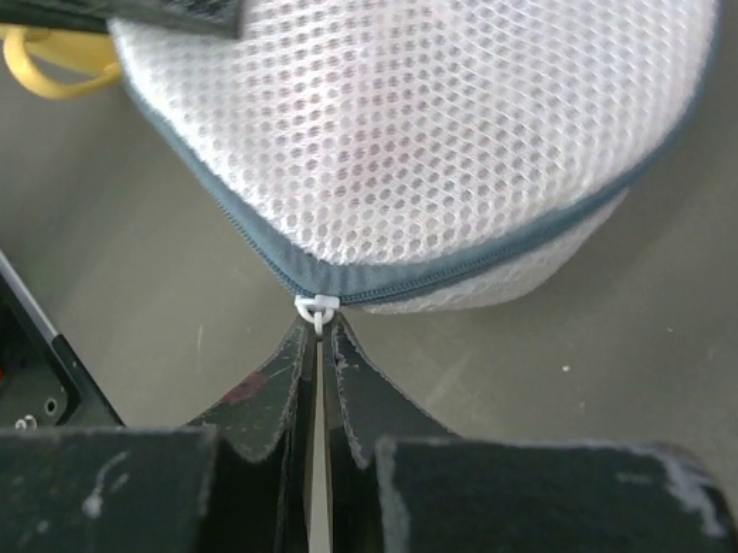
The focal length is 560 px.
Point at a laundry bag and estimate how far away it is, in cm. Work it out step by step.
Location: (451, 84)
Endpoints: (142, 107), (689, 107)
Apparent span = 689 - 142 = 547 px
Physical span ~ 13.3 cm
Depth = focal length * physical span / apparent span = 560 * 13.3 / 547 = 13.6 cm
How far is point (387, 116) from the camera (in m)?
0.132
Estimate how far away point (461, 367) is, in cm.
25.3
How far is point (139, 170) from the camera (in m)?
0.360
